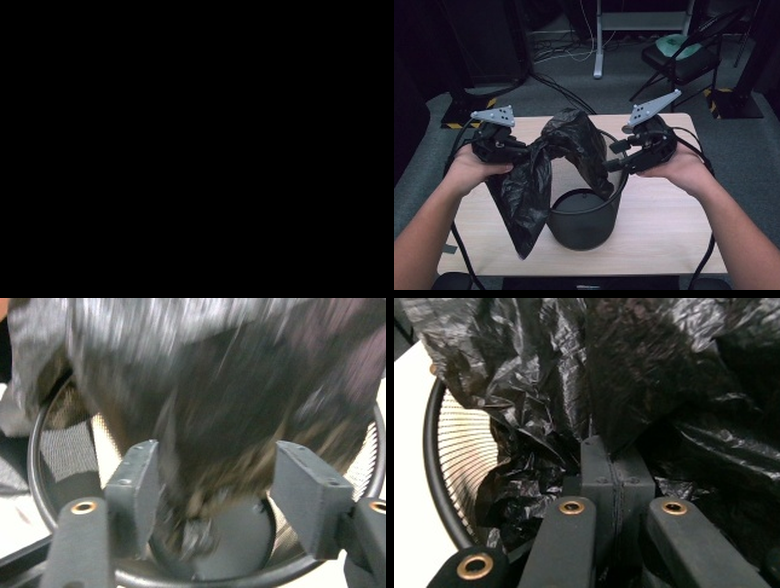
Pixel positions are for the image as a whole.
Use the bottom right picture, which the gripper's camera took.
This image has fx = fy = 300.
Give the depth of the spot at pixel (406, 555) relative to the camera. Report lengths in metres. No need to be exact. 0.36
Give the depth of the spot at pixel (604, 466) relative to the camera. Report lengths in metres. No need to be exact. 0.09
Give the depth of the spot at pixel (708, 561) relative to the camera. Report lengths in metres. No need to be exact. 0.06
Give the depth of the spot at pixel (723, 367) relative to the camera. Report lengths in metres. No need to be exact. 0.08
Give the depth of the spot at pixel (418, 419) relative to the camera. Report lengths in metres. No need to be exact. 0.47
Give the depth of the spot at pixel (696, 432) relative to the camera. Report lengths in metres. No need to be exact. 0.09
